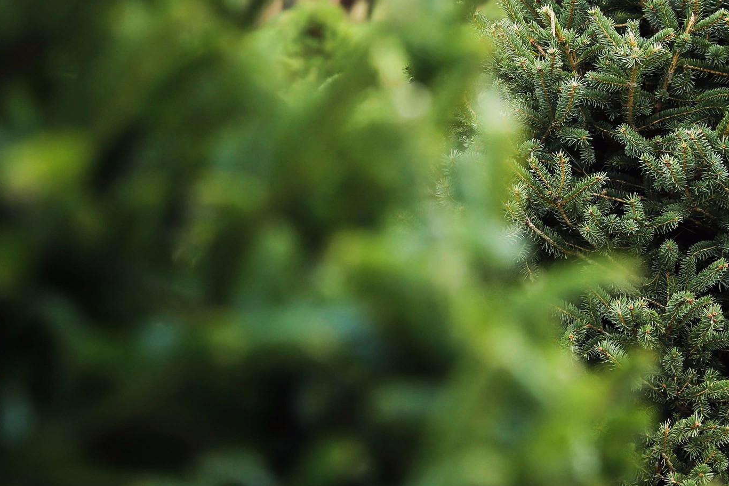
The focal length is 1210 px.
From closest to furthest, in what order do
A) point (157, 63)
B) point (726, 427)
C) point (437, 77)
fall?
1. point (157, 63)
2. point (437, 77)
3. point (726, 427)

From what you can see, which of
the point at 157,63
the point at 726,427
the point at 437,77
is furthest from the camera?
the point at 726,427

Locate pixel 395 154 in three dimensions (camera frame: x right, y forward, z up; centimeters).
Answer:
(3, 114, 8)

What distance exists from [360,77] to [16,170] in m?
0.35

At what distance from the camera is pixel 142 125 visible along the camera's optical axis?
1.08 metres

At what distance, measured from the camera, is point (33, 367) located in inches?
42.8

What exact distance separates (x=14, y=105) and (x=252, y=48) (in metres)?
0.24

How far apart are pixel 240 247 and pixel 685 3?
241cm

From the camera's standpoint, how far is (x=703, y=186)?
3.09 metres

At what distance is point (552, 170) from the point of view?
328 cm

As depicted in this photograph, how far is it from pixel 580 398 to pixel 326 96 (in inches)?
14.0

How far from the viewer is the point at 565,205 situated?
126 inches

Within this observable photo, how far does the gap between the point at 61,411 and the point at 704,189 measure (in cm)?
236

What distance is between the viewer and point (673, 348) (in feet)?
10.2

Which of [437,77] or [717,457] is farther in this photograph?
[717,457]

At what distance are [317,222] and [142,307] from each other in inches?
7.5

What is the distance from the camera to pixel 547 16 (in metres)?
3.30

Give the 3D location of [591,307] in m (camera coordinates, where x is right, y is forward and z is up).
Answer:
(0.61, 3.23, -0.17)

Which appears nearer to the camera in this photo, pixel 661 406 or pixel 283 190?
pixel 283 190

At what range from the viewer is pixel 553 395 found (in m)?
1.06

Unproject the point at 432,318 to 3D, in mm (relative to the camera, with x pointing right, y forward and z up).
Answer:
(58, 1030, -64)

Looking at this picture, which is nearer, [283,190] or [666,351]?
[283,190]

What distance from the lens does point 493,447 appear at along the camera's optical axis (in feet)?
3.48
